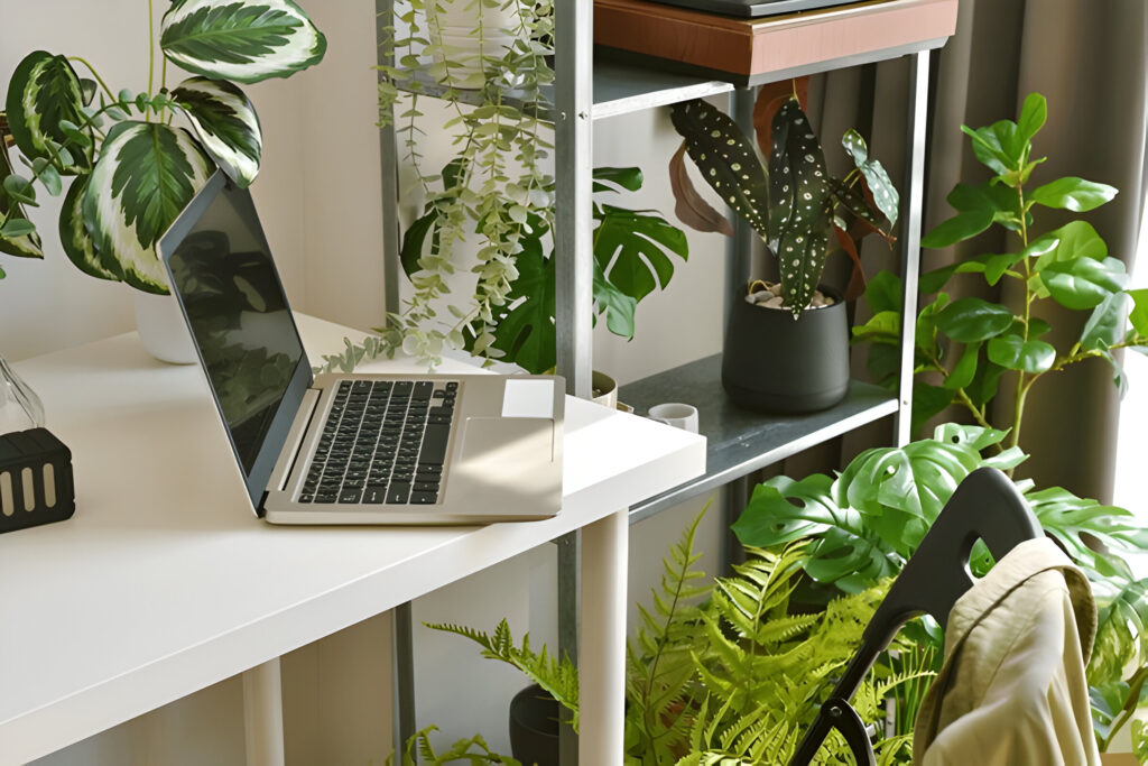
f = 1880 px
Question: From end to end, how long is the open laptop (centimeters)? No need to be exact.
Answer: 38

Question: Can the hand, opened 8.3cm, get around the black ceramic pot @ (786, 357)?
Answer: No

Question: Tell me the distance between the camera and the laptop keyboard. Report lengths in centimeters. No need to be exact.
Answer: 155

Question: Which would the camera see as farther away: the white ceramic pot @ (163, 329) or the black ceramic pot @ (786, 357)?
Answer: black ceramic pot

